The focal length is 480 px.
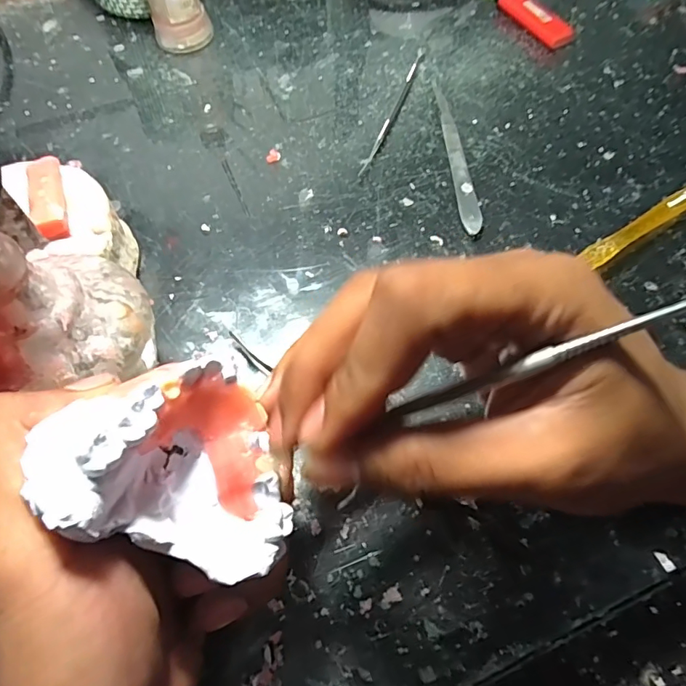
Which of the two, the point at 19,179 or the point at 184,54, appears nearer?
the point at 19,179

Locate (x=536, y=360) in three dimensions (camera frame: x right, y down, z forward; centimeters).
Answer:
(5.0, 0.5, 12.2)

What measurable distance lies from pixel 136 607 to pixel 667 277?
29.8 centimetres

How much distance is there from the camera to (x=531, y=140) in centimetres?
32.2

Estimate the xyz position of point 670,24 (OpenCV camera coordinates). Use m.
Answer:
(0.263, -0.256, 0.383)

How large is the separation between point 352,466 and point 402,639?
4.22 inches

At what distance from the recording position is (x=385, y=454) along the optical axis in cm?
12.4

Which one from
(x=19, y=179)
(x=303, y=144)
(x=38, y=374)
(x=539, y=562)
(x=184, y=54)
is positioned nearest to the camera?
(x=38, y=374)

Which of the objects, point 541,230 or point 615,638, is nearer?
point 615,638

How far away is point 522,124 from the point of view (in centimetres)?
33.0

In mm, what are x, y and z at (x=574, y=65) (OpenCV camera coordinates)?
(174, -209, 359)

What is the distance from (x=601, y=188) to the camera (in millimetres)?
301

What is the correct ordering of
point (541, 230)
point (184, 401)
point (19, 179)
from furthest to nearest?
point (541, 230) > point (19, 179) > point (184, 401)

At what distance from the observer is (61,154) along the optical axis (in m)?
0.318

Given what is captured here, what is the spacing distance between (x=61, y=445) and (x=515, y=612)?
0.590 ft

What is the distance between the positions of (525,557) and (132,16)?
0.462m

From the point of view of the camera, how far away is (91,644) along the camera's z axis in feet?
0.358

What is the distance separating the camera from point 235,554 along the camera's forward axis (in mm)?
134

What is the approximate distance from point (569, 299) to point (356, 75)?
306 millimetres

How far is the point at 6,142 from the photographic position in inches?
12.74

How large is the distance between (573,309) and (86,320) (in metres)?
0.174

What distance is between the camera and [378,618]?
0.632 feet

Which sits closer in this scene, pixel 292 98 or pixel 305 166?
pixel 305 166
